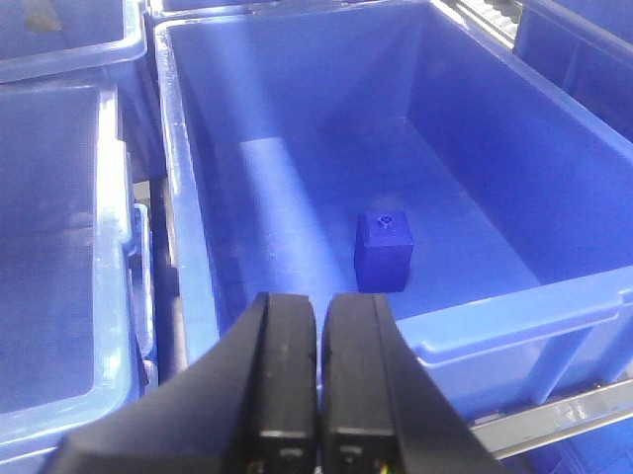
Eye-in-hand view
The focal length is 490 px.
> From where the camera is, is the large open blue bin at pixel (495, 331) the more distant one compared to pixel (120, 126)? Write 1 for yes and 0 for no.
0
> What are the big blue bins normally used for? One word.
Storage
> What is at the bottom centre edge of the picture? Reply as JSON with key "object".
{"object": "black gripper fingers"}
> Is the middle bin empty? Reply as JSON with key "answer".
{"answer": "no"}
